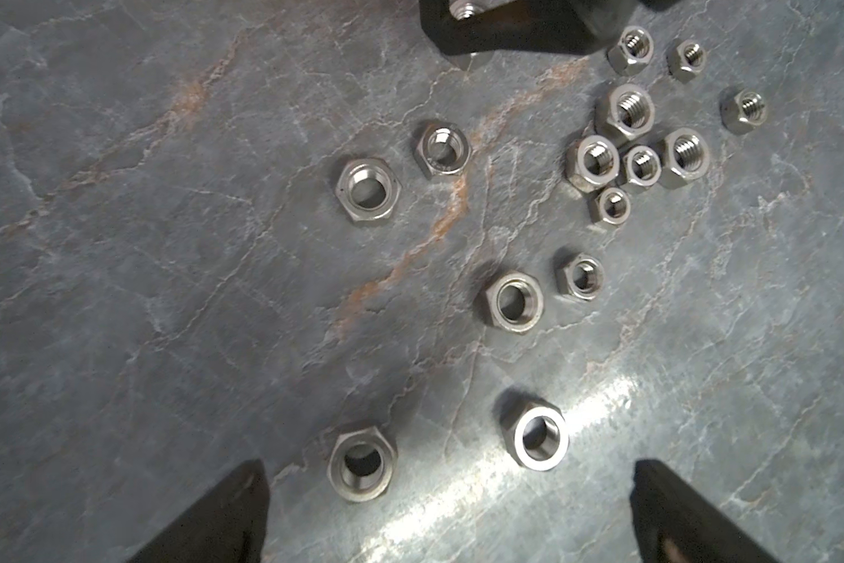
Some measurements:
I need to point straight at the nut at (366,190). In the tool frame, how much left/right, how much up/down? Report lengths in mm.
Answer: left: 33 millimetres, up: 41 millimetres
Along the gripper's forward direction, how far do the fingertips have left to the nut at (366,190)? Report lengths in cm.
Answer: about 9.6 centimetres
